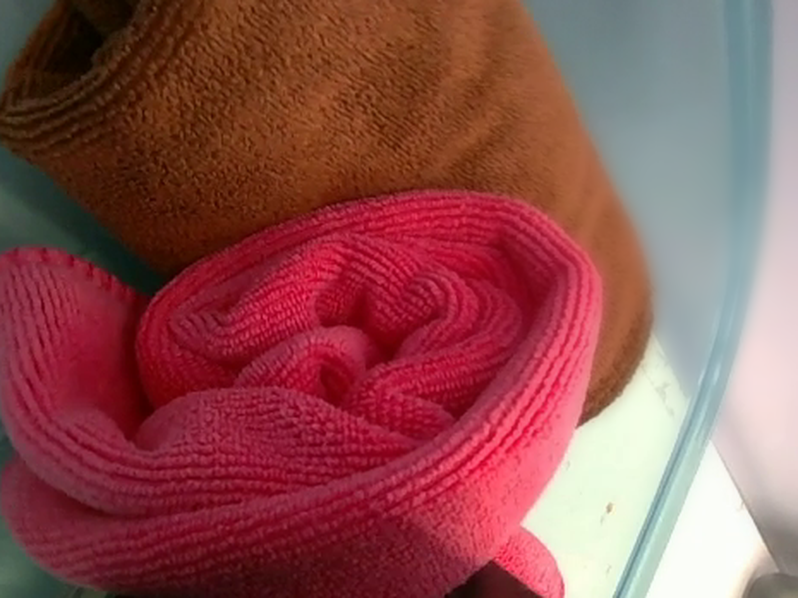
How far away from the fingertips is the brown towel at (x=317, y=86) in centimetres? 8.4 centimeters
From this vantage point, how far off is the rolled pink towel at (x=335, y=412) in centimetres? 8.9 centimeters
